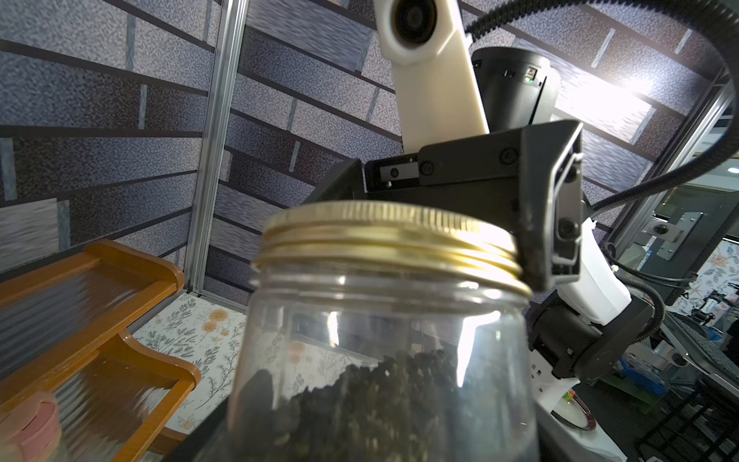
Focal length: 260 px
[request] Which of pixel (380, 171) and pixel (648, 20) is the camera farther from?
Options: pixel (380, 171) | pixel (648, 20)
[reply] pixel (648, 20)
[request] how far apart pixel (646, 139) and pixel (648, 20)
Options: 43 cm | 82 cm | 23 cm | 12 cm
[reply] 23 cm
[request] What depth would a depth sensor at the camera report for pixel (581, 74)?
Options: 229 cm | 464 cm | 113 cm | 56 cm
[reply] 56 cm
[request] Which one is closer to the lens, pixel (202, 245) or pixel (125, 399), in this image?
Options: pixel (202, 245) | pixel (125, 399)
[reply] pixel (125, 399)
[request] Which is farther from the spot the photo was taken from, pixel (68, 134) or pixel (646, 139)?
Options: pixel (646, 139) | pixel (68, 134)
[reply] pixel (646, 139)
[request] How far is it from pixel (68, 134) over to pixel (581, 74)?
Options: 90 cm | 354 cm | 702 cm | 179 cm
[reply] 90 cm
[request] Roughly how far is pixel (125, 399) from pixel (380, 171) in the actual scene?
Options: 88 cm | 41 cm
[reply] 41 cm
